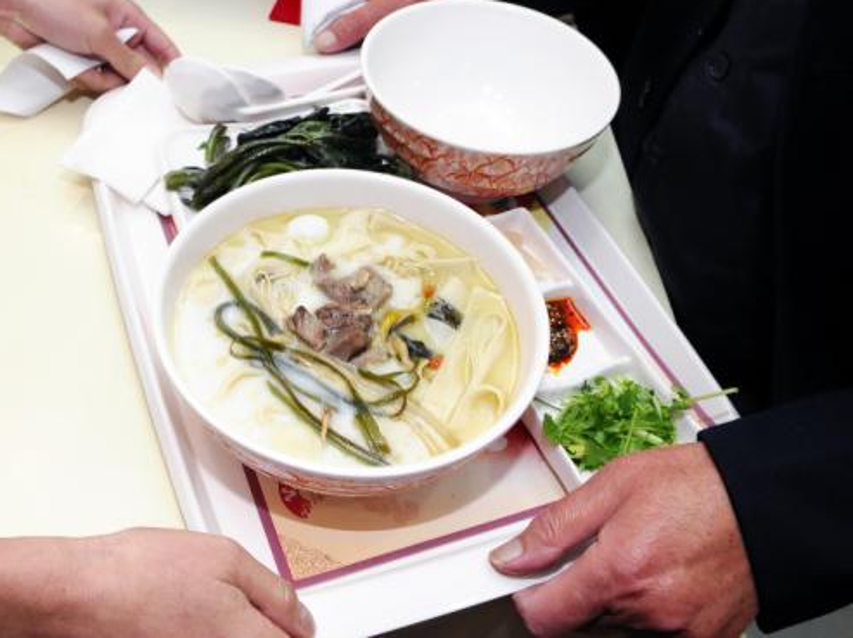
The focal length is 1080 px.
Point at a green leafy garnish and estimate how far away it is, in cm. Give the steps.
Position in the image: (616, 421)
Endpoints: (545, 434), (734, 391)
Apparent span = sqrt((734 - 545)^2 + (434 - 391)^2) = 194 px
True span ≈ 10.7 cm
Distance from the camera = focal length * true span / apparent span = 1080 * 10.7 / 194 = 59.6 cm
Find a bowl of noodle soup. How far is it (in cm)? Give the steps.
Position in the image: (350, 329)
Endpoints: (160, 298), (544, 360)
Apparent span = sqrt((544 - 160)^2 + (360 - 298)^2) = 389 px
True span ≈ 21.6 cm
Distance from the camera = focal length * true span / apparent span = 1080 * 21.6 / 389 = 60.0 cm
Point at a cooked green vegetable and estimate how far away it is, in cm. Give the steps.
Position in the image: (284, 154)
Endpoints: (165, 177), (376, 137)
Apparent span = sqrt((376 - 165)^2 + (177 - 137)^2) = 215 px
True span ≈ 14.0 cm
Distance from the camera = focal length * true span / apparent span = 1080 * 14.0 / 215 = 70.3 cm
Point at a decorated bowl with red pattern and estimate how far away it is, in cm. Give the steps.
Position in the image: (487, 94)
Endpoints: (364, 71), (611, 118)
Apparent span = sqrt((611 - 364)^2 + (118 - 71)^2) = 251 px
True span ≈ 17.8 cm
Distance from the camera = focal length * true span / apparent span = 1080 * 17.8 / 251 = 76.6 cm
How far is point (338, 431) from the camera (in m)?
0.567
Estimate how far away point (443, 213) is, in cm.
62.2
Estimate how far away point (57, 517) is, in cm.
57.2
